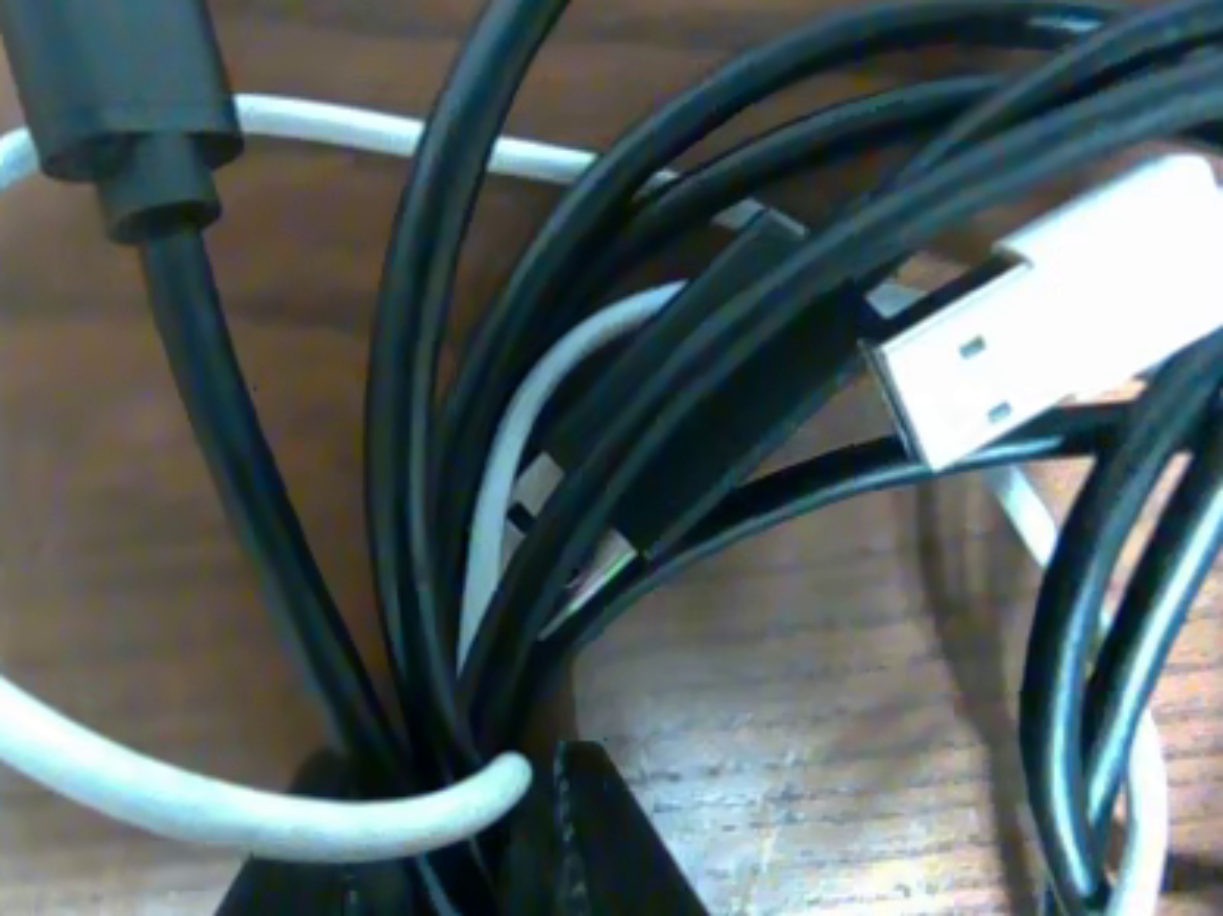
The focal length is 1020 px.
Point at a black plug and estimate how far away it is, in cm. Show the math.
Pixel: (104, 32)
Edges: (20, 87), (210, 35)
Apparent span = sqrt((210 - 20)^2 + (87 - 35)^2) = 197 px
Real span: about 1.3 cm
Distance from the camera = focal length * real span / apparent span = 1020 * 1.3 / 197 = 6.7 cm
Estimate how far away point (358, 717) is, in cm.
8.1
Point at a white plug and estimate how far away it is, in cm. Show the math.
Pixel: (1033, 329)
Edges: (1020, 228), (1102, 393)
Apparent span = sqrt((1102 - 1020)^2 + (393 - 228)^2) = 184 px
Real span: about 1.3 cm
Distance from the camera = focal length * real span / apparent span = 1020 * 1.3 / 184 = 7.2 cm
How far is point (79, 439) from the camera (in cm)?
9.0
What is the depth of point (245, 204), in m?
0.09
